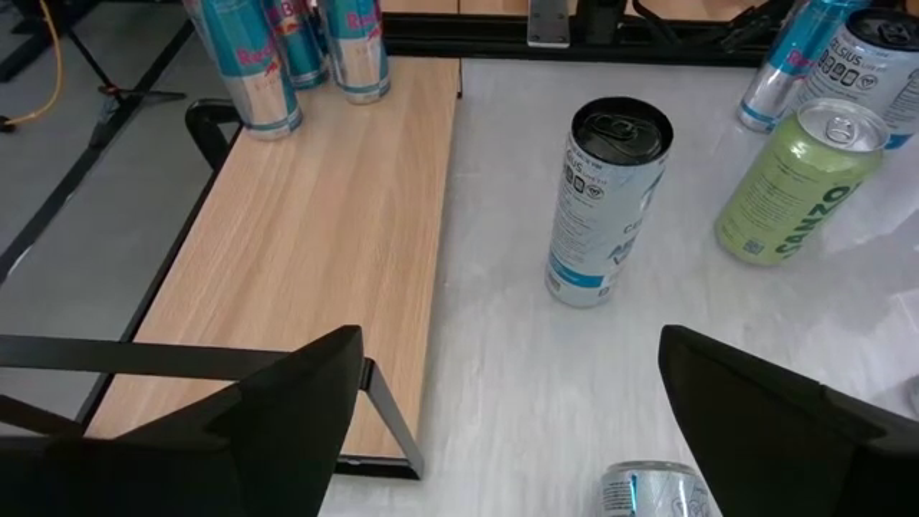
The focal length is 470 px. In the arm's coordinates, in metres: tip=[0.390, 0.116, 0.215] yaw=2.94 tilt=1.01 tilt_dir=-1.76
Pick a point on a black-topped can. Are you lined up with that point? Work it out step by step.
Black-topped can: pixel (606, 201)
Going straight down, the gripper lands at: (490, 513)
Offset right in the picture ≈ 0.068 m
Offset up in the picture ≈ 0.135 m
Picture right, in the arm's axes = (cos(yaw), sin(yaw)) = (cos(2.94), sin(2.94)) = (-0.980, 0.200)
Picture up, in the arm's axes = (-sin(yaw), cos(yaw)) = (-0.200, -0.980)
Move = offset right × picture right + offset up × picture up = 0.068 × (-0.980, 0.200) + 0.135 × (-0.200, -0.980) = (-0.094, -0.119) m
Goal = tip + move = (0.390, 0.116) + (-0.094, -0.119) = (0.296, -0.003) m
Length of the move = √((-0.094)² + (-0.119)²) = 0.152 m
Lined up (within 0.02 m)? 0.152 ≥ 0.02, so no
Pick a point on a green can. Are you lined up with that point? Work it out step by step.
Green can: pixel (797, 187)
Going straight down, the gripper lands at: (490, 513)
Offset right in the picture ≈ 0.214 m
Offset up in the picture ≈ 0.181 m
Picture right, in the arm's axes = (cos(yaw), sin(yaw)) = (cos(2.94), sin(2.94)) = (-0.980, 0.200)
Picture up, in the arm's axes = (-sin(yaw), cos(yaw)) = (-0.200, -0.980)
Move = offset right × picture right + offset up × picture up = 0.214 × (-0.980, 0.200) + 0.181 × (-0.200, -0.980) = (-0.246, -0.135) m
Goal = tip + move = (0.390, 0.116) + (-0.246, -0.135) = (0.144, -0.019) m
Length of the move = √((-0.246)² + (-0.135)²) = 0.281 m
Lined up (within 0.02 m)? 0.281 ≥ 0.02, so no
